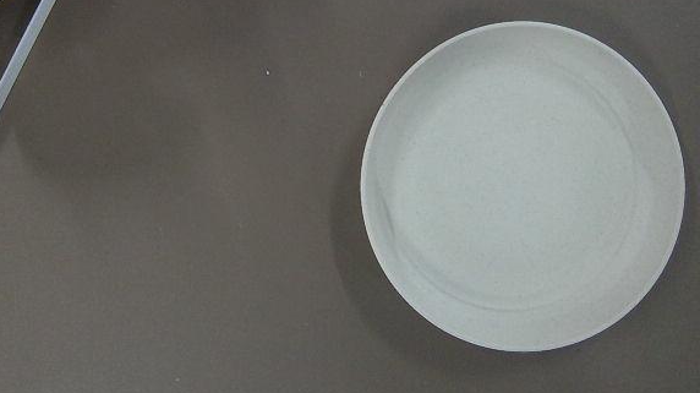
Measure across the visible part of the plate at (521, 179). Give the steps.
Physical span ≈ 20.7 cm
Edge pixels: (522, 22), (522, 350)
Apparent span = 350 - 22 = 328 px
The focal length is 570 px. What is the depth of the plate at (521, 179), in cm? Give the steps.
Depth = focal length × physical span / apparent span = 570 × 20.7 / 328 = 36.0 cm
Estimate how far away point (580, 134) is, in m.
0.370
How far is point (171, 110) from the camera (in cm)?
36.8
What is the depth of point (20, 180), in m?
0.364
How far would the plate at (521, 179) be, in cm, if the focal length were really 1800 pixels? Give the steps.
Depth = focal length × physical span / apparent span = 1800 × 20.7 / 328 = 113.6 cm
